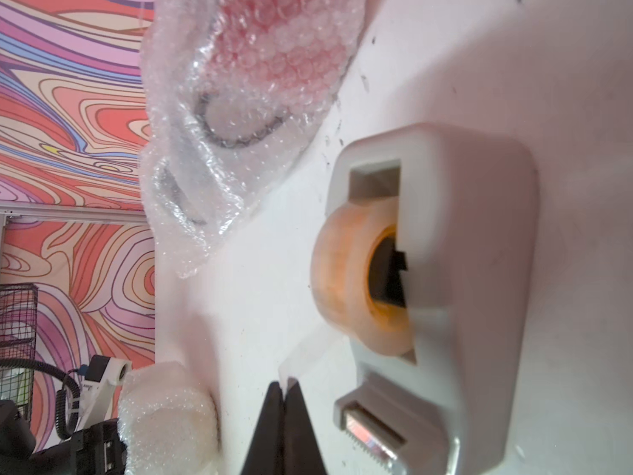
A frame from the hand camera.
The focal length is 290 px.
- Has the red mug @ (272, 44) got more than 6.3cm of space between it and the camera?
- Yes
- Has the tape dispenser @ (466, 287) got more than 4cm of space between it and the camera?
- Yes
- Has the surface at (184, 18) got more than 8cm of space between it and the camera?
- Yes
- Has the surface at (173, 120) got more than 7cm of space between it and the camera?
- Yes
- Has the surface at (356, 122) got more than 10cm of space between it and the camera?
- Yes
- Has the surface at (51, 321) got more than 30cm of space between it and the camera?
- Yes
